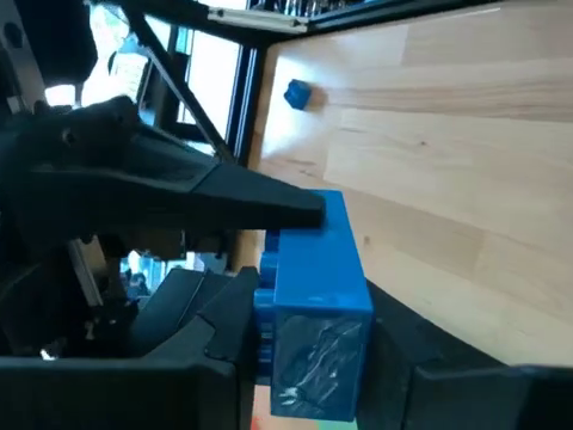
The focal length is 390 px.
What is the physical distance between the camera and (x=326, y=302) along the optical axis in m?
0.076

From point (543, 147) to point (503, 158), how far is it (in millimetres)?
31

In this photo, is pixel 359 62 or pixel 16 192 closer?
pixel 16 192

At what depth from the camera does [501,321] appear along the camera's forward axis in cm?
32.7

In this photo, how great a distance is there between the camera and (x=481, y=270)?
13.57 inches

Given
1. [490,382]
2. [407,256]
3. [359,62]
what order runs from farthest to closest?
[359,62] → [407,256] → [490,382]

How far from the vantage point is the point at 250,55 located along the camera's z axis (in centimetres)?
67.9

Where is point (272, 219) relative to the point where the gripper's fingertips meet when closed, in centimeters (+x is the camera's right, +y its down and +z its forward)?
(-0.8, -1.9, 0.3)

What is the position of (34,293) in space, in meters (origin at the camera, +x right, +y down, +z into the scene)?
(-0.085, 0.026, 0.125)

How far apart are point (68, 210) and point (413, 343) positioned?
4.00 inches

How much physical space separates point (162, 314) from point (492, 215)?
302 mm

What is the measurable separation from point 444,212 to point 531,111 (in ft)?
0.359

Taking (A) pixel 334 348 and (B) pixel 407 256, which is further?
(B) pixel 407 256

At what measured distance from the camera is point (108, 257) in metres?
0.150

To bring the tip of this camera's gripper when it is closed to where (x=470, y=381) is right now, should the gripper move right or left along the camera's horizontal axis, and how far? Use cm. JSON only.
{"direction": "right", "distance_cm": 1.6}

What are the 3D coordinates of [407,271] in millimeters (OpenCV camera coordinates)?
(126, 59, 411)

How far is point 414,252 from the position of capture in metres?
0.405

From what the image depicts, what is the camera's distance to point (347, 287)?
82 millimetres

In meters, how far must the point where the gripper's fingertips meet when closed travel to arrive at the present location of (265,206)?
0.025

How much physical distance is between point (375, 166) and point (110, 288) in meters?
0.365

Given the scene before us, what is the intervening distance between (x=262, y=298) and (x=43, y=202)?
7.6 centimetres

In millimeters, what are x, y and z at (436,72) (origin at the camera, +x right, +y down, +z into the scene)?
(150, -143, 396)

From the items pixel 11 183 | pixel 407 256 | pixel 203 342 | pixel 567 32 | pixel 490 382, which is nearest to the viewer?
pixel 490 382

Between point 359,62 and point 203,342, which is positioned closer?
point 203,342

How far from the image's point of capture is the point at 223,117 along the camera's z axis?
2.380 feet

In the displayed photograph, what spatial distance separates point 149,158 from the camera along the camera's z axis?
0.412 feet

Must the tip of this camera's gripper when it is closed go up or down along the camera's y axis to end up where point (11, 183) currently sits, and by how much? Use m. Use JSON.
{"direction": "up", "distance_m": 0.029}
